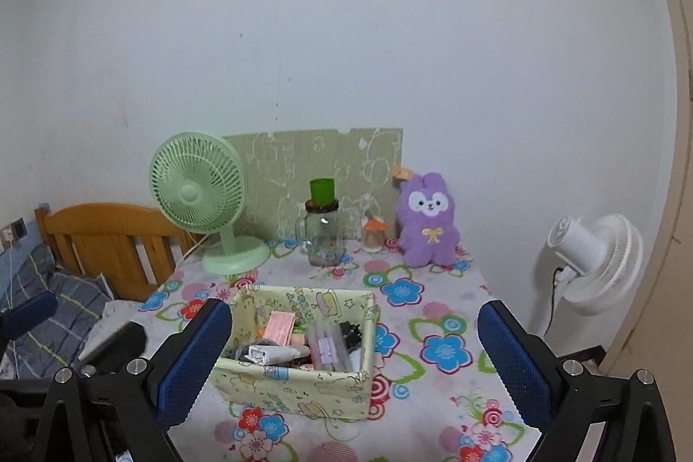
If you stood in front of the camera facing into its lens, which hand would be on the side of the white circulating fan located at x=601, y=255: right or left?
[A] right
[B] left
[B]
If the purple plush bunny rolls and bumps the white circulating fan, does the white circulating fan get pushed right or left as the camera sees it?
[A] left
[B] right
[B]
